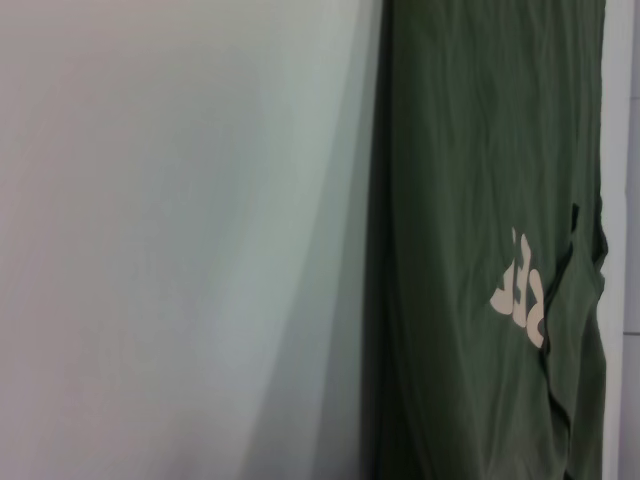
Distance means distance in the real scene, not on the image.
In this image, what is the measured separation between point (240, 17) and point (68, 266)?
7.6cm

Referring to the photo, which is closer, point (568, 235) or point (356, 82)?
point (356, 82)

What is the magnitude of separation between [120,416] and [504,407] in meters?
0.256

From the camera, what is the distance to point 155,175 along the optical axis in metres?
0.124

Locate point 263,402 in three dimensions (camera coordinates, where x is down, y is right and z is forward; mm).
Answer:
(40, -13, 154)

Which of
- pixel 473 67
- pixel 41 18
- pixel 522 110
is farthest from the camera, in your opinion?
pixel 522 110

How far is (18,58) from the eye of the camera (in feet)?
0.325

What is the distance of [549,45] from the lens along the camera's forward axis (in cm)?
43.8

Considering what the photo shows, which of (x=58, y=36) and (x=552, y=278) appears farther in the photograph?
(x=552, y=278)

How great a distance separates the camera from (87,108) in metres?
0.110

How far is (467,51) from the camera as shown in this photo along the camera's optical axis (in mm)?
273

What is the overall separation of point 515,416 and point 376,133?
0.676 ft

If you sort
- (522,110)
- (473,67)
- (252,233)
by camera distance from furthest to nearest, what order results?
(522,110), (473,67), (252,233)

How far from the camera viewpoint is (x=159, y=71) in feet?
0.410

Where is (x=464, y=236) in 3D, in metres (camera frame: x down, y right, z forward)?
(-0.003, 0.066, 0.267)

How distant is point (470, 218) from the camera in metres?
0.273

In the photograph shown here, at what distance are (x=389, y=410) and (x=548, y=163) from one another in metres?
0.277

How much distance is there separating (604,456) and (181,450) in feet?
2.331

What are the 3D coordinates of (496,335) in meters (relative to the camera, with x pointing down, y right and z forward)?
(0.046, 0.092, 0.308)

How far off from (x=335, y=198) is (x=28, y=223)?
0.102m

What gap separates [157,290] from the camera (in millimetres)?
124

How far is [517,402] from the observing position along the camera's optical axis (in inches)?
13.48
